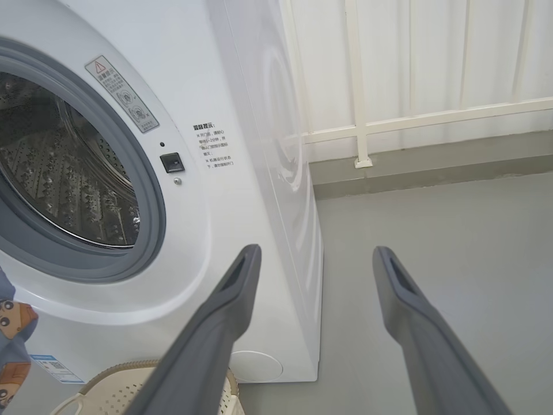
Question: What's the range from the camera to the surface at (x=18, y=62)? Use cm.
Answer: 28.7

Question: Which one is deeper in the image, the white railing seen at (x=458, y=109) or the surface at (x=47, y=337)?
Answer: white railing seen at (x=458, y=109)

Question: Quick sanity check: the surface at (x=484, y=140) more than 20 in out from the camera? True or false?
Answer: true

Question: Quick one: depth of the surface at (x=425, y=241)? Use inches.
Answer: 30.0

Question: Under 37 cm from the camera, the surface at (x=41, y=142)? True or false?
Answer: false

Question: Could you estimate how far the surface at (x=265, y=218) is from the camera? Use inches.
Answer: 12.6

